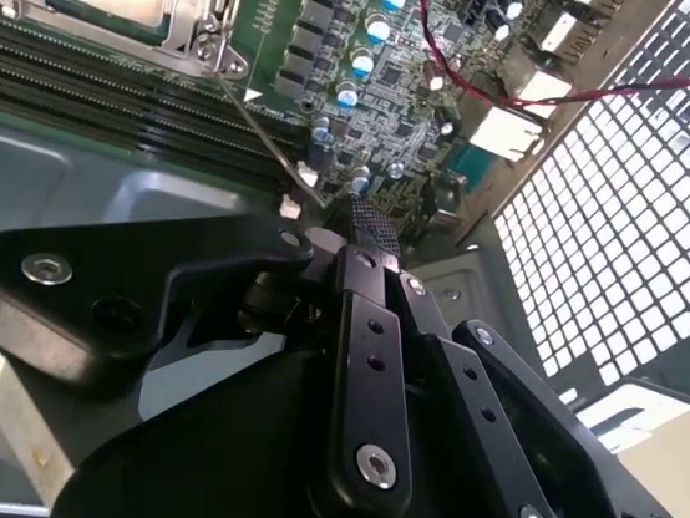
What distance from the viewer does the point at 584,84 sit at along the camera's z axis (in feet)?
0.56

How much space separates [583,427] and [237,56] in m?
0.17

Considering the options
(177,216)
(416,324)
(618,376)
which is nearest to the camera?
(416,324)

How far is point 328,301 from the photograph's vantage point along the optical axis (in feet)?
0.35

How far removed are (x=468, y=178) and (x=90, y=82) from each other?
0.17 meters

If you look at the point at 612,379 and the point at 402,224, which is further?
the point at 402,224

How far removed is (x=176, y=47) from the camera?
0.18 metres

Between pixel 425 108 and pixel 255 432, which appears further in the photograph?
pixel 425 108

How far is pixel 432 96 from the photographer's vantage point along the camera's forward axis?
20.4cm

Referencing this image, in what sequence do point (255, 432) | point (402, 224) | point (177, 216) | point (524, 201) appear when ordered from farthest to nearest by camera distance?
point (402, 224)
point (177, 216)
point (524, 201)
point (255, 432)

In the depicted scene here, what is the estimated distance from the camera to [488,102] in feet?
0.59

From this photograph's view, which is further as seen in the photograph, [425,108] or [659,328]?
[425,108]

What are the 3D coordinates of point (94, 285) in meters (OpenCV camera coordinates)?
(-0.037, 0.004, 0.072)

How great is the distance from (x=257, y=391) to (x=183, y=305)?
0.03 metres

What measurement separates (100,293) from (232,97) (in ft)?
0.49

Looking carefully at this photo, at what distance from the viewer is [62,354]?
0.06 meters

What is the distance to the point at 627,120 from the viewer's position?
15.2cm

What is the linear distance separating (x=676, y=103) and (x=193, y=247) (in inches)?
5.37

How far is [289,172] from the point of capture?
0.22 metres

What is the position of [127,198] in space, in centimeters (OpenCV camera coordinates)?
(-9.5, -2.6, 21.4)

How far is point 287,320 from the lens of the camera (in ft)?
0.37

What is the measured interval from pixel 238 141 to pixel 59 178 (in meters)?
0.08

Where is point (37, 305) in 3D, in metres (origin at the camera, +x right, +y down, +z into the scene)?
(-0.040, 0.006, 0.064)
